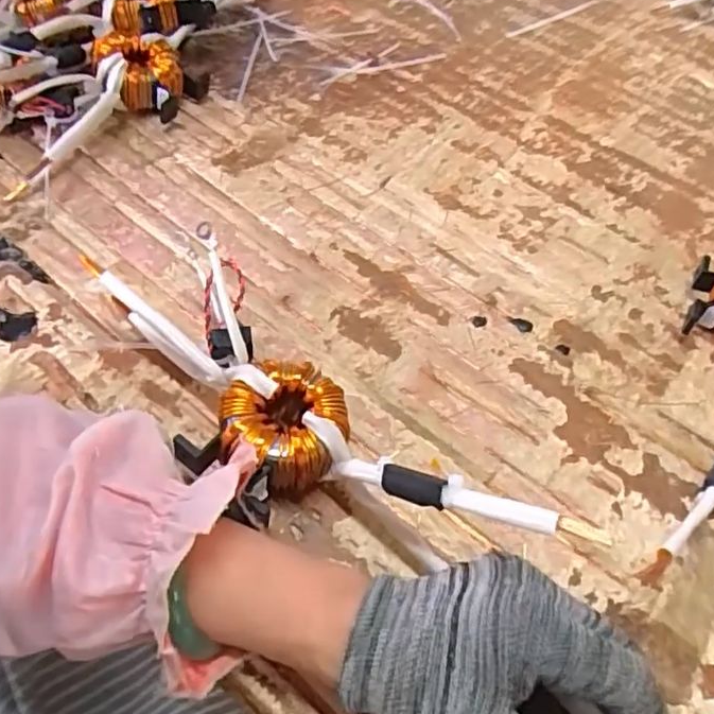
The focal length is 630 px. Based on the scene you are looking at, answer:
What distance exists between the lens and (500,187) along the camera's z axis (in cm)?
51.3

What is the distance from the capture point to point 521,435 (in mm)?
389

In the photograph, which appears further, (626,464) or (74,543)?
(626,464)

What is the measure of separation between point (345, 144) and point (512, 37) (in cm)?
25.0

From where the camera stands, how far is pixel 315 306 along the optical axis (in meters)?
0.43

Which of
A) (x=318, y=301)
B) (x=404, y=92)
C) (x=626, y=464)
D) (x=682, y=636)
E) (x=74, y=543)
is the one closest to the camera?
(x=74, y=543)

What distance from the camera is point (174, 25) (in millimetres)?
539

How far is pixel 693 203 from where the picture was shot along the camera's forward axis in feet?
1.69

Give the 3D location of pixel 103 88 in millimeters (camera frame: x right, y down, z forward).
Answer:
(-202, -215, 497)

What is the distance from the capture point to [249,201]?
18.97 inches

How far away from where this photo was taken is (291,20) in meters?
0.63

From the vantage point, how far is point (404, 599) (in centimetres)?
26.6

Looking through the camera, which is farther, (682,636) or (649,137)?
(649,137)

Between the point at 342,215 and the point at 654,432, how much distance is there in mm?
264

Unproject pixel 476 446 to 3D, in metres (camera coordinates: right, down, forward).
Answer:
(0.072, 0.053, 0.383)

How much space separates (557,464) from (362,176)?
0.27 m

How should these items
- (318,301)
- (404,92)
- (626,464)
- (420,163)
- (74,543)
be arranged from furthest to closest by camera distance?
(404,92) → (420,163) → (318,301) → (626,464) → (74,543)

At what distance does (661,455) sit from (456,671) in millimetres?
219

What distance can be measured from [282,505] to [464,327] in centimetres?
17.4

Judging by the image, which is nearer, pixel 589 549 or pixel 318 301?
pixel 589 549

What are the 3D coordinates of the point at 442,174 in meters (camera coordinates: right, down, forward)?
(0.071, -0.151, 0.514)

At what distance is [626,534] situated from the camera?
360mm

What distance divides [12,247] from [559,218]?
0.40 m
